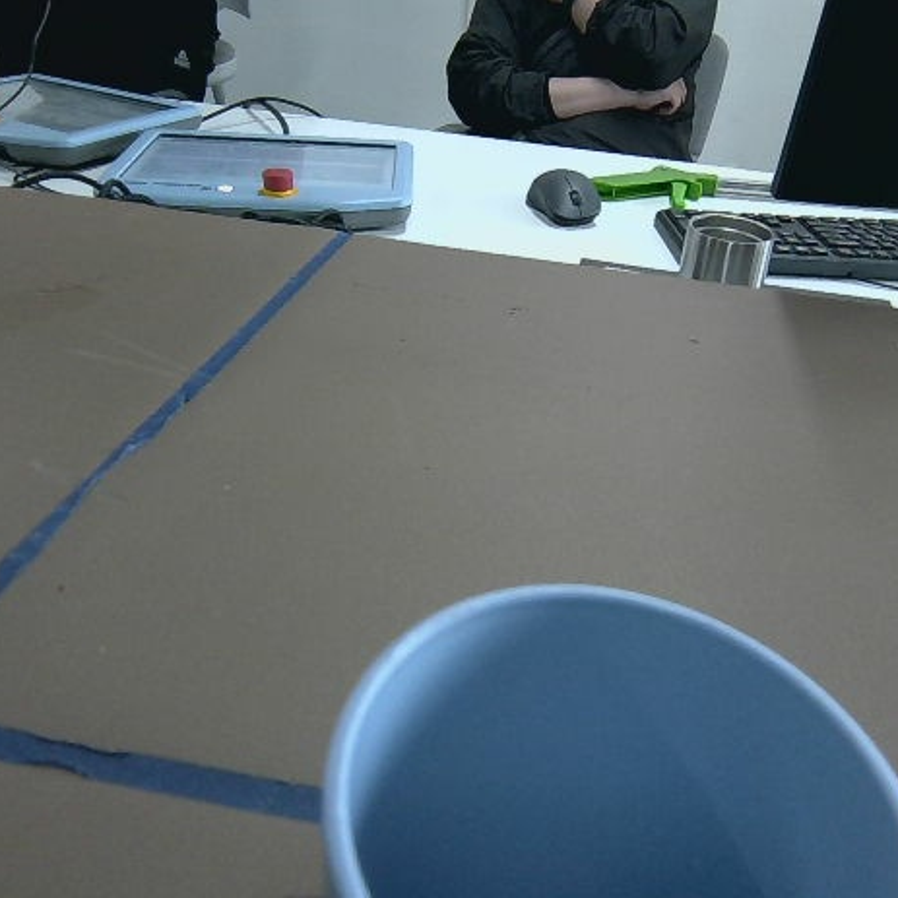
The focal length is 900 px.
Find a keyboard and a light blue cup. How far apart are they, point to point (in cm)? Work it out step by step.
Keyboard: at (815, 247), depth ≈ 88.0 cm
Light blue cup: at (557, 741), depth ≈ 15.1 cm
Gap in the image plane ≈ 36.7 cm
Depth gap = 88.0 - 15.1 = 72.9 cm
Total distance = √(gap in the image plane² + depth gap²) = √(36.7² + 72.9²) = 81.6 cm
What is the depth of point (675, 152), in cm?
158.8
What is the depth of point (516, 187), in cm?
102.7
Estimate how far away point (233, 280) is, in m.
0.505
